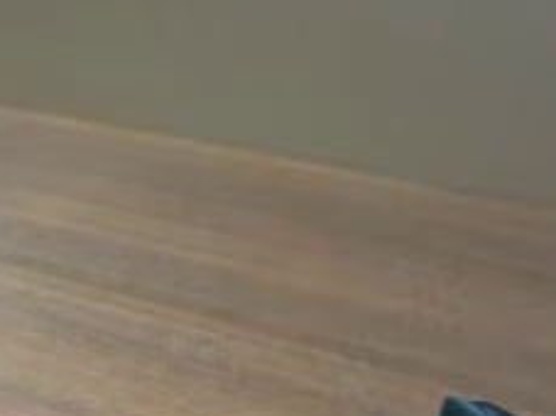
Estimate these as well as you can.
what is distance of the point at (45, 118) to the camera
around 65.5 centimetres
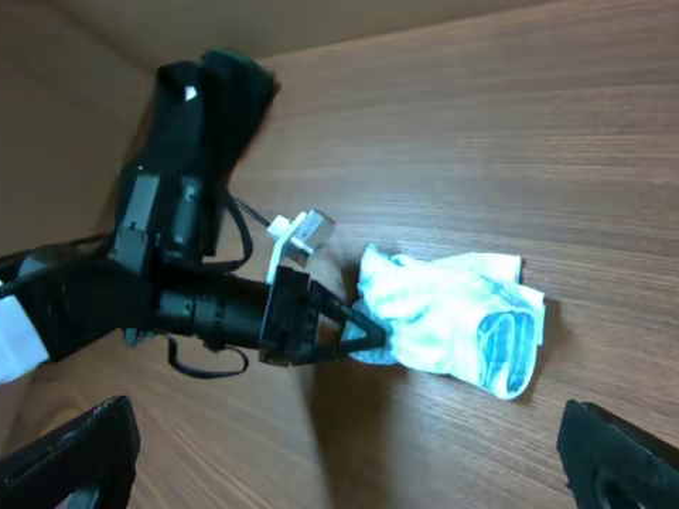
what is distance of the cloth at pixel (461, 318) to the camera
around 31.7 centimetres
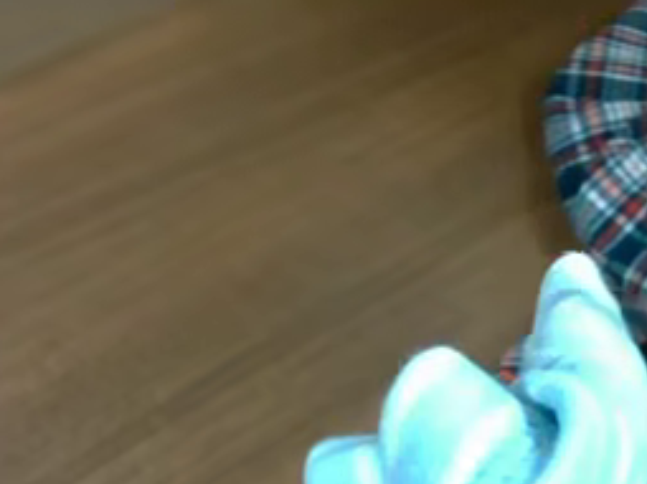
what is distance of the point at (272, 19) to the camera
around 56.2 centimetres
